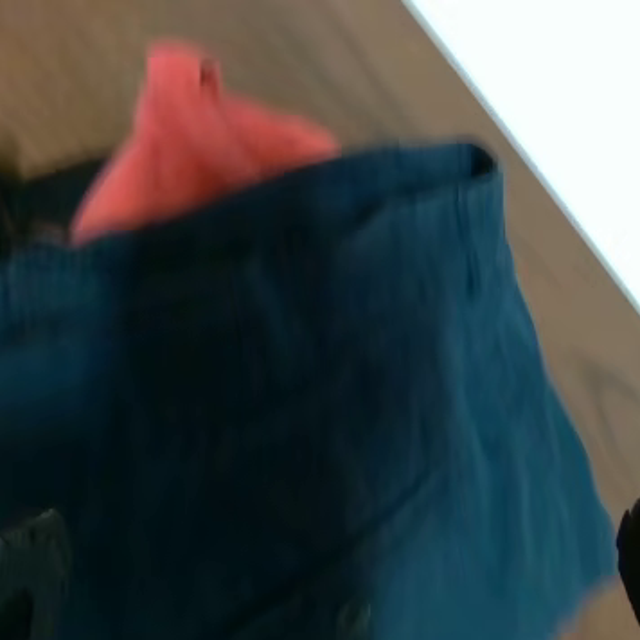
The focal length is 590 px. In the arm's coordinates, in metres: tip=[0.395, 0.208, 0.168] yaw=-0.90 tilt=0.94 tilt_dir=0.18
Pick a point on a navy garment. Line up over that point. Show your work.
Navy garment: pixel (243, 380)
Where the gripper would land: (158, 528)
Offset right in the image: about 0.021 m
Offset up in the image: about 0.047 m
Image right, in the arm's axes = (cos(yaw), sin(yaw)) = (cos(-0.90), sin(-0.90)) = (0.622, -0.783)
Image up, in the arm's axes = (-sin(yaw), cos(yaw)) = (0.783, 0.622)
Move = offset right * image right + offset up * image up = 0.021 * (0.622, -0.783) + 0.047 * (0.783, 0.622) = (0.050, 0.013) m
Target = tip + move = (0.395, 0.208) + (0.050, 0.013) = (0.445, 0.221) m
Distance to move = sqrt(0.050^2 + 0.013^2) = 0.052 m
Lined up to begin with (within 0.02 m)? 0.052 >= 0.02, so no
